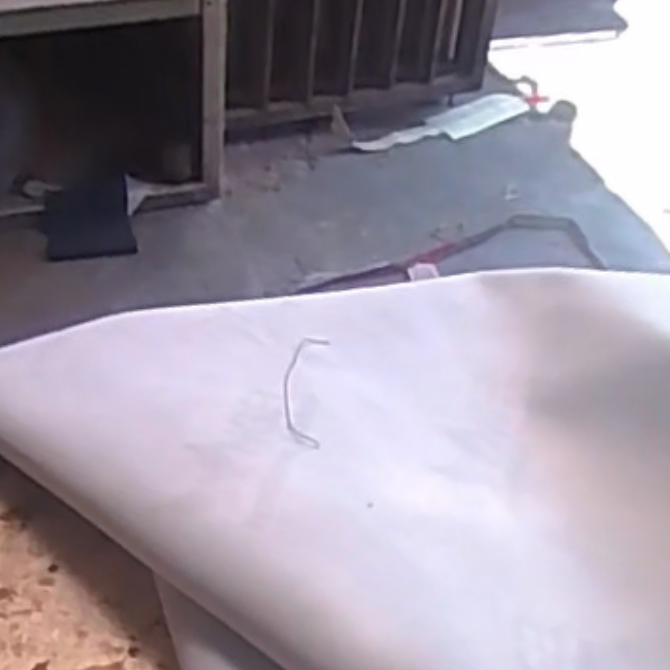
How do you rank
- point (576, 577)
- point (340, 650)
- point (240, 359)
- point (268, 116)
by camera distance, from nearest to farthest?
point (340, 650)
point (576, 577)
point (240, 359)
point (268, 116)

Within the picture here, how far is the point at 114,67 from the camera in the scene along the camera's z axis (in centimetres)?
169.8

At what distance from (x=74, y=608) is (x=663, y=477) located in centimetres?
28.7

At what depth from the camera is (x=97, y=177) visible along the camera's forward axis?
71.98 inches

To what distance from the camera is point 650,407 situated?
55.8 cm

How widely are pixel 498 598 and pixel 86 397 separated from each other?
211mm

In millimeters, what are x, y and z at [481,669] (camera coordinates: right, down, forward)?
(54, 125, 394)

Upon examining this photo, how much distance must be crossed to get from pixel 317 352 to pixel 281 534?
0.513 feet

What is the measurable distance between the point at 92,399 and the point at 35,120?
135.0 centimetres

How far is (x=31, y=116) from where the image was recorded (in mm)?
1723

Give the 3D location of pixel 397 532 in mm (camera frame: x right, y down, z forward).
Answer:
(27, 85, 454)

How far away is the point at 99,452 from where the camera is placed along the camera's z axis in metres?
0.468

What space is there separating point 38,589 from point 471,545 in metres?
0.195

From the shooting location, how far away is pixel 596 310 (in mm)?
623

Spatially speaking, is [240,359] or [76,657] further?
[240,359]

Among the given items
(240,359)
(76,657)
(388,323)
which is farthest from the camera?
(388,323)

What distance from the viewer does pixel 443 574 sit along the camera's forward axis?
0.440 metres

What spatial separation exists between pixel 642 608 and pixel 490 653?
101 mm

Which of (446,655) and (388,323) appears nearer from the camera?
(446,655)

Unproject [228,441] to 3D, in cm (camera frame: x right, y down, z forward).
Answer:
(-4.8, 4.8, 47.6)

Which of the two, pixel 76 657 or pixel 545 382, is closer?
pixel 76 657

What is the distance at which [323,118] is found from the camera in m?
2.337

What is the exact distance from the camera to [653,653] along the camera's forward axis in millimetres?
455
